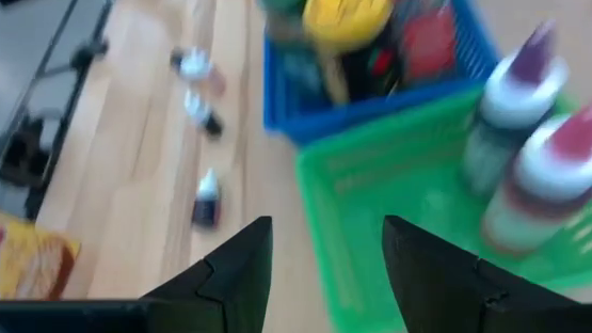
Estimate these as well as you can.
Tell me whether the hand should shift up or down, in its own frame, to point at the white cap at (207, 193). It's down.
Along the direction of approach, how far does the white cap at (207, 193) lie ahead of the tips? 0.155 metres more.
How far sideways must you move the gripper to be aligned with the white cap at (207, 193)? 0.079 metres left, approximately.
